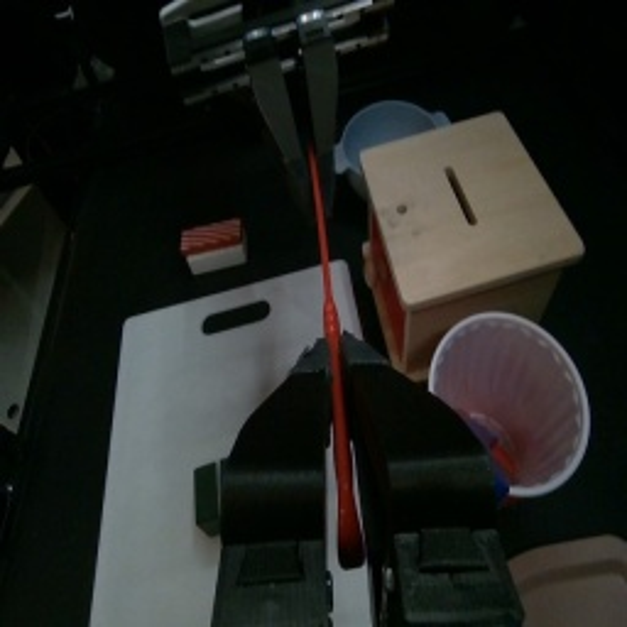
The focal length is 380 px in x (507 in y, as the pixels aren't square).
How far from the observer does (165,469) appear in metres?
0.361

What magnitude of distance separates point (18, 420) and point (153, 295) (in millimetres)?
184

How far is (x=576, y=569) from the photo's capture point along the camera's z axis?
299 mm

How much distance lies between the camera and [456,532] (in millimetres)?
71

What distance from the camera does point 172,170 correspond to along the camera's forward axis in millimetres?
582

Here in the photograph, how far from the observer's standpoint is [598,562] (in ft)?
0.980

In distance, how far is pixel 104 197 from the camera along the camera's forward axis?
22.54 inches

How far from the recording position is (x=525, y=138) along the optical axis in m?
0.527

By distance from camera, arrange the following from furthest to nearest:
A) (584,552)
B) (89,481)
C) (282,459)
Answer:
1. (89,481)
2. (584,552)
3. (282,459)

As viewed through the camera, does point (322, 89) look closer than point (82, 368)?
Yes

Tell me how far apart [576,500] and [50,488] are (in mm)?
490

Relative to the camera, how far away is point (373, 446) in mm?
84

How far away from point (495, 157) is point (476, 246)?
0.083 m

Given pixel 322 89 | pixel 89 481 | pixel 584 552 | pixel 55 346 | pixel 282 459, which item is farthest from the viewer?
pixel 55 346

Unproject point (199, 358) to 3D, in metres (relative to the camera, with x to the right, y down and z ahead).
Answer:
(-0.126, 0.036, 0.413)

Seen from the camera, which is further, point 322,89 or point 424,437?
point 322,89

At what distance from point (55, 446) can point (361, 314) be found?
341 mm

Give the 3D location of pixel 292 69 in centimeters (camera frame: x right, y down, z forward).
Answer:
(-1.4, -10.7, 22.3)

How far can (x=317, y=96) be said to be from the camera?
0.219 m

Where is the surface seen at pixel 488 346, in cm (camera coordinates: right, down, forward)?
(13.7, 1.9, 30.2)

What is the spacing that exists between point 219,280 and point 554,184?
434 millimetres

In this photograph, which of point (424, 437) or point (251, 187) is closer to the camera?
point (424, 437)

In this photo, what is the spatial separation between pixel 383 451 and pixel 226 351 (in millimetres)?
356
